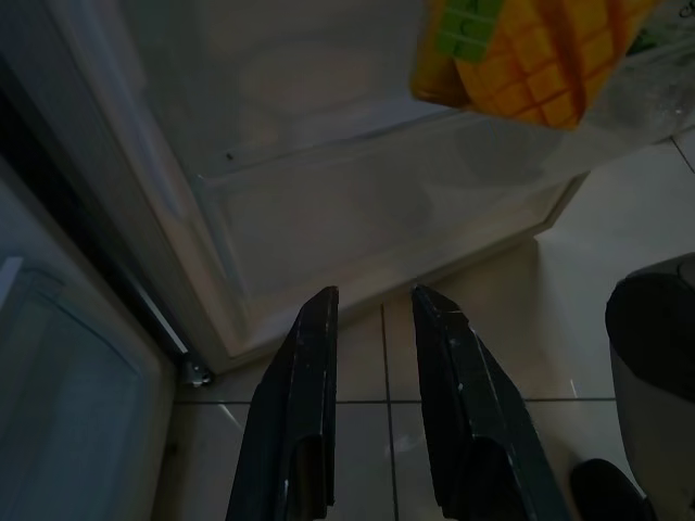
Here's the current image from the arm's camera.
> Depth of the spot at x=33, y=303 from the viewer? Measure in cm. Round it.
Approximately 29 centimeters.
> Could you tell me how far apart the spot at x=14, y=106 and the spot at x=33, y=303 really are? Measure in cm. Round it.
Approximately 14 centimeters.
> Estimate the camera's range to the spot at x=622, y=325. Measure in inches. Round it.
Approximately 13 inches.
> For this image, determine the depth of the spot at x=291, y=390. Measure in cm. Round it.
Approximately 7 centimeters.
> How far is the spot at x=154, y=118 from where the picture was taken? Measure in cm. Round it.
Approximately 22 centimeters.
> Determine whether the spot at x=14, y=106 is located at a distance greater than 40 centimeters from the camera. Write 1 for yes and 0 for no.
0
